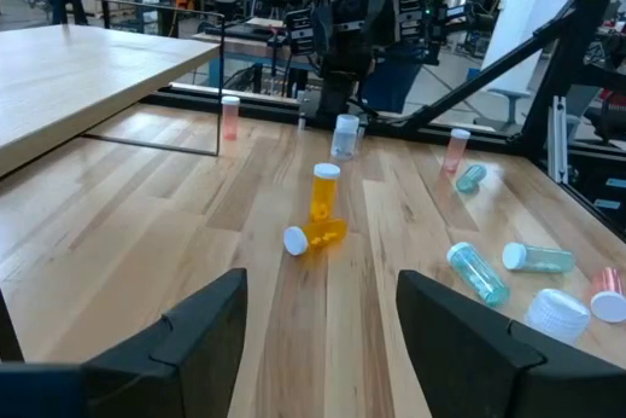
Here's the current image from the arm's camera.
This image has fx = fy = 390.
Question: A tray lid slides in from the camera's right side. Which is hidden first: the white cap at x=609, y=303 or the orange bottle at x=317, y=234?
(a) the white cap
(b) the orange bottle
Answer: a

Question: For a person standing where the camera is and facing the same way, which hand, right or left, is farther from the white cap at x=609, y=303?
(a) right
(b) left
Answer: b

